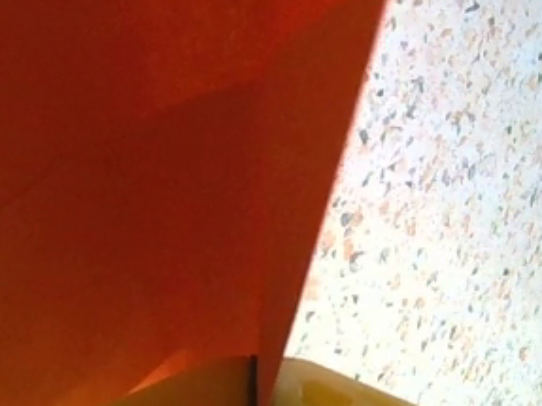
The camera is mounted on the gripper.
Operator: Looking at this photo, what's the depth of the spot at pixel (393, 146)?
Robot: 14.7 cm
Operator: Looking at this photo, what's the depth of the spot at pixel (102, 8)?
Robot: 9.1 cm
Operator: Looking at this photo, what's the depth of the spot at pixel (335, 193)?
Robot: 13.7 cm
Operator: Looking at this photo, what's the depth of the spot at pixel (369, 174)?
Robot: 14.3 cm
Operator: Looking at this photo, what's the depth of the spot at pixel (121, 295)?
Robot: 10.4 cm
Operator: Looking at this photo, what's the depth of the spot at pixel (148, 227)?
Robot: 10.4 cm
